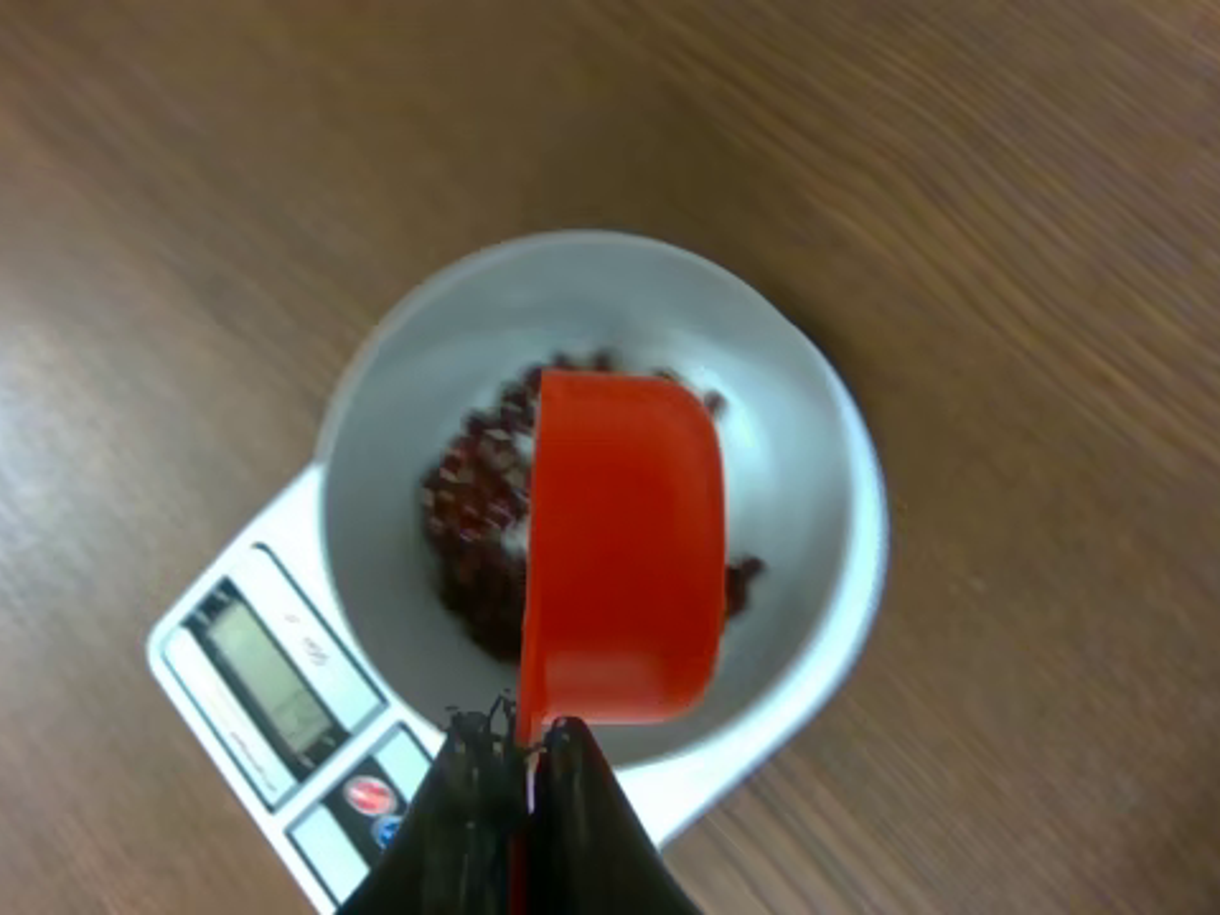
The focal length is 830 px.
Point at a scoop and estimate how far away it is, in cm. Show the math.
Pixel: (629, 550)
Opposite edges: (529, 555), (722, 567)
Size in pixels = √((722 − 529)² + (567 − 555)²) = 193 px
Physical size ≈ 3.1 cm
Depth = focal length × physical size ÷ size in pixels = 830 × 3.1 ÷ 193 = 13.3 cm
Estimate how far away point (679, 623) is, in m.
0.13
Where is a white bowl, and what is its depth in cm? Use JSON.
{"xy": [573, 293], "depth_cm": 20.8}
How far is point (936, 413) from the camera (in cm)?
24.9
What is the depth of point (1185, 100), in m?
0.25
